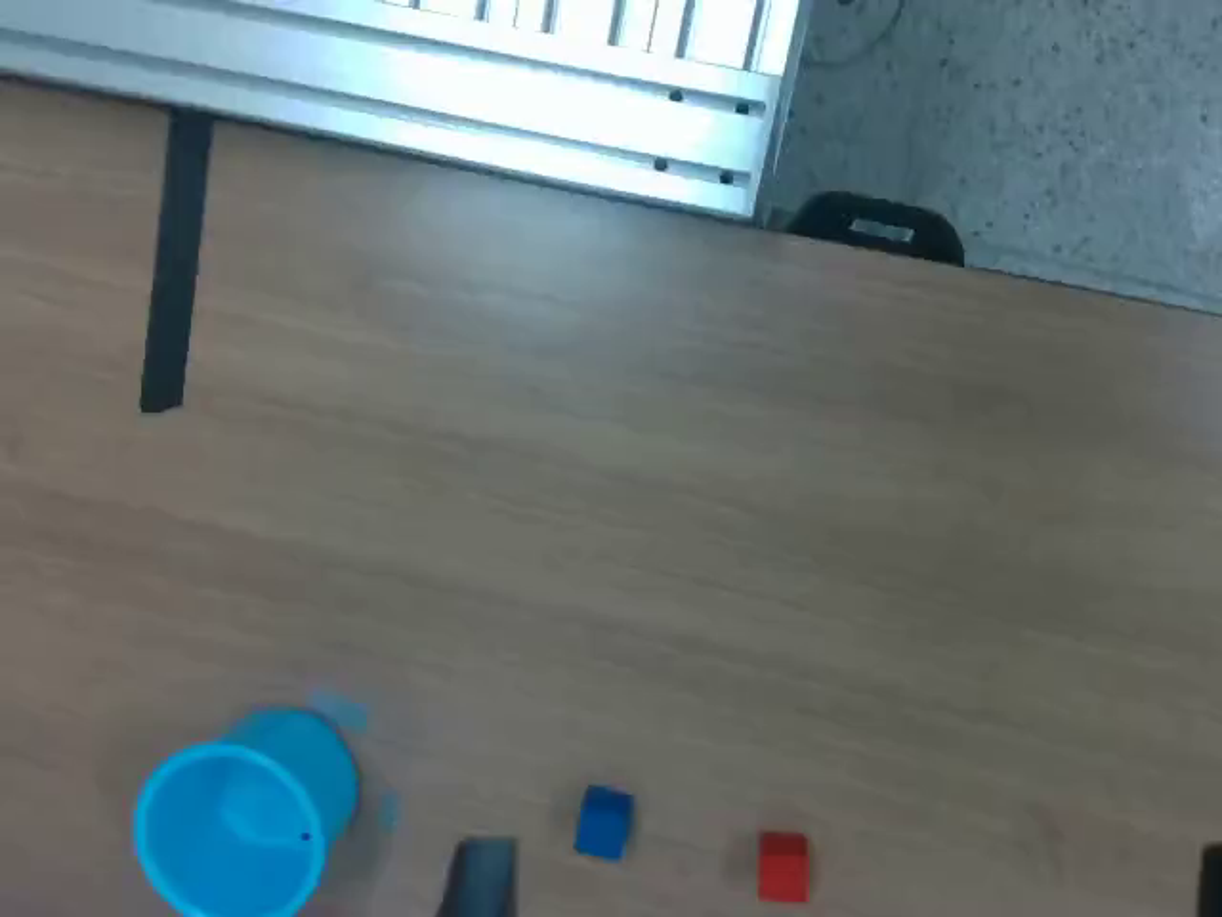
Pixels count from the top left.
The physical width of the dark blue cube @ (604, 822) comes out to 28 mm.
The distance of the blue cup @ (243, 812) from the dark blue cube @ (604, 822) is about 208 mm.
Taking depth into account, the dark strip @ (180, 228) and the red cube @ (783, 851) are 450 mm apart.
